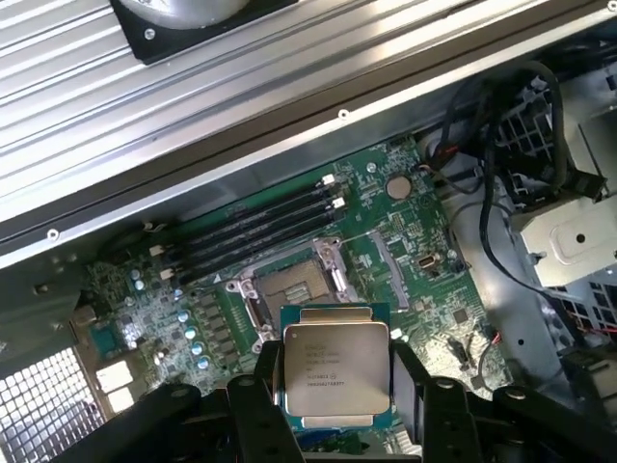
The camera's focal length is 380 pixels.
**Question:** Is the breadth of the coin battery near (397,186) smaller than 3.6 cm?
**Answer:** Yes.

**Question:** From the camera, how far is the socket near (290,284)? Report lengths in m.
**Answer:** It's about 0.315 m away.

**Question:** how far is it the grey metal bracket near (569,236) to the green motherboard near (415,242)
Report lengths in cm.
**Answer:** It's about 11.3 cm.

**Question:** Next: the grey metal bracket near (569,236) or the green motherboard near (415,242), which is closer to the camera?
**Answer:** The grey metal bracket sits closer.

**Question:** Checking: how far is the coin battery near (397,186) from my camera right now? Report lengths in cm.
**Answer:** Somewhere near 32.1 cm.

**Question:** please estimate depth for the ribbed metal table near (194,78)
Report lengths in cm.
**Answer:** Looks like 34.4 cm.

